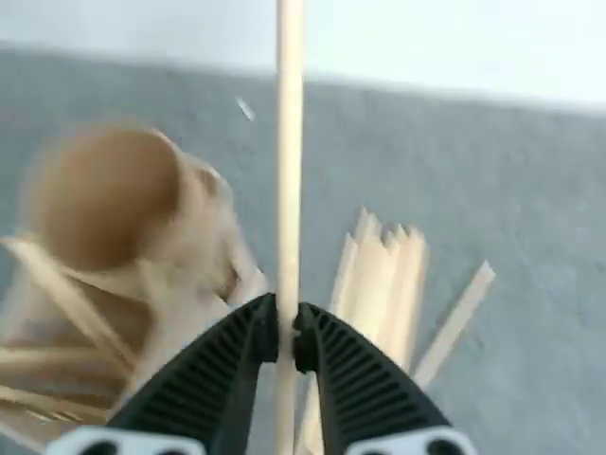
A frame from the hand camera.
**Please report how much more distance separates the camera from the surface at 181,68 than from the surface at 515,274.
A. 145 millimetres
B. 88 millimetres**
B. 88 millimetres

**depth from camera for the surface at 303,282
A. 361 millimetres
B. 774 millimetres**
A. 361 millimetres

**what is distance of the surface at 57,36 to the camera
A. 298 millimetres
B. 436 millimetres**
B. 436 millimetres

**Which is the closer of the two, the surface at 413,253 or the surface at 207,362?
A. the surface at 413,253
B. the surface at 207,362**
B. the surface at 207,362

